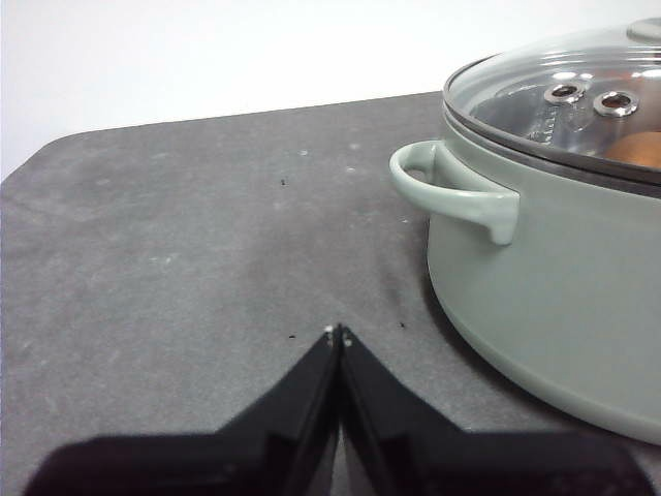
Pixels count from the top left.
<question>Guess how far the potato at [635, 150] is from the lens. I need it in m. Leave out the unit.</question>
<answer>0.270</answer>
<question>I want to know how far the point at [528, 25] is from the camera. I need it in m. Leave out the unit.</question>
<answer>0.736</answer>
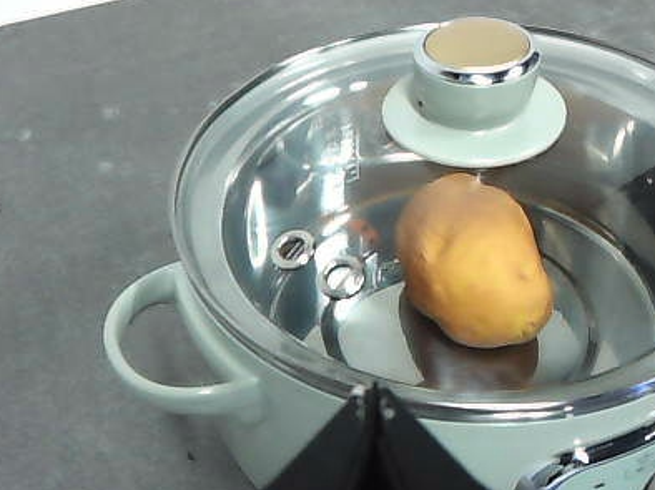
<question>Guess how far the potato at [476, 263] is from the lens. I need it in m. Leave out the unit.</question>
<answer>0.315</answer>
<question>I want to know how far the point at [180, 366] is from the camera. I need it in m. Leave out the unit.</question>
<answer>0.426</answer>
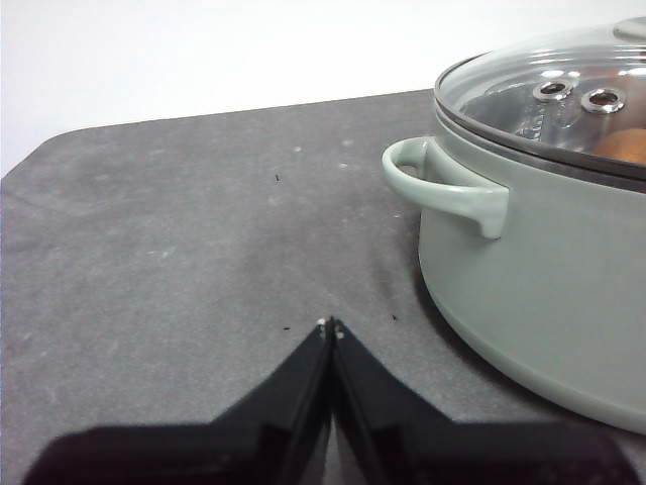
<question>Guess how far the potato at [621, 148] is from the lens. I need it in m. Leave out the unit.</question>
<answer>0.267</answer>
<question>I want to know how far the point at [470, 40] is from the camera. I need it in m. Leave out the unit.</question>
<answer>0.741</answer>
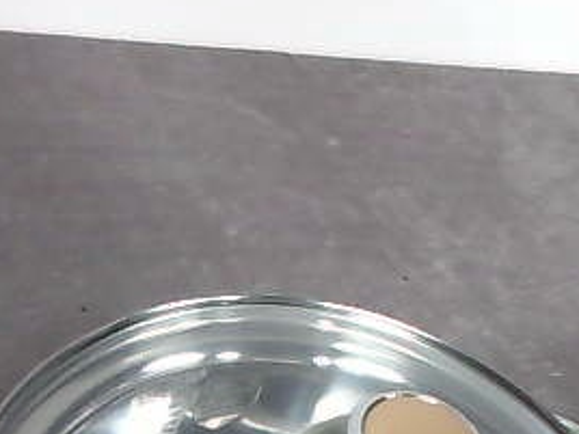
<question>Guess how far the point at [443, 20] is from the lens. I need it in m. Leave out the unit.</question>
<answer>0.944</answer>
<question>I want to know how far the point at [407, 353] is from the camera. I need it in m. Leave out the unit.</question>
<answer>0.400</answer>
